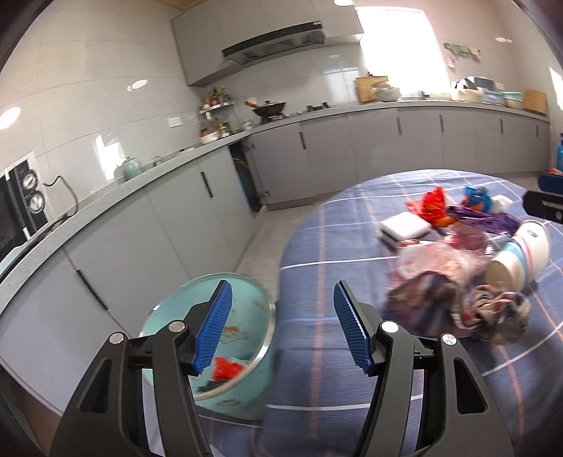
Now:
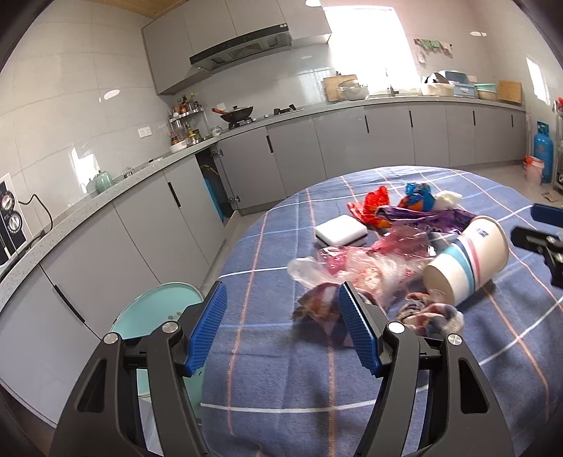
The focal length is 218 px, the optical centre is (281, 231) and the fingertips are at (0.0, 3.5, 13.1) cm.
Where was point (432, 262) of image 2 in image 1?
[496, 258]
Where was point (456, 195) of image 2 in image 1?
[507, 200]
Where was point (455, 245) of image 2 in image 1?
[512, 243]
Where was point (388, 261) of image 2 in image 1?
[463, 255]
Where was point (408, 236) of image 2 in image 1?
[473, 233]
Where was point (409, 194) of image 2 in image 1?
[470, 196]
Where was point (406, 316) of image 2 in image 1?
[481, 304]
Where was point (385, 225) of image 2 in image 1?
[442, 225]
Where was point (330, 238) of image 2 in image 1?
[399, 232]
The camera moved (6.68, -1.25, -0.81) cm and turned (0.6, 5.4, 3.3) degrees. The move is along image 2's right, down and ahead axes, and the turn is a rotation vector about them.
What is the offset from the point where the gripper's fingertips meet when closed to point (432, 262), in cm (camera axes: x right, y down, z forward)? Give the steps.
In image 1: (496, 258)
Lens distortion: too large to triangulate
Estimated depth ≈ 15.9 cm
Right of the camera ≈ 13.6 cm
Down from the camera ≈ 2.8 cm
From the fingertips = (right, down, depth) − fingertips = (13.6, 2.8, 15.9) − (0.0, 3.5, 13.1) = (13.6, -0.7, 2.8) cm
Between the fingers? no
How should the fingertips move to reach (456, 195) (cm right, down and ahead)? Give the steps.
In image 1: (507, 200)
Lens distortion: too large to triangulate
Estimated depth ≈ 20.2 cm
Right of the camera ≈ 21.7 cm
Down from the camera ≈ -4.5 cm
From the fingertips = (right, down, depth) − fingertips = (21.7, -4.5, 20.2) − (0.0, 3.5, 13.1) = (21.7, -8.0, 7.1) cm
Between the fingers? no
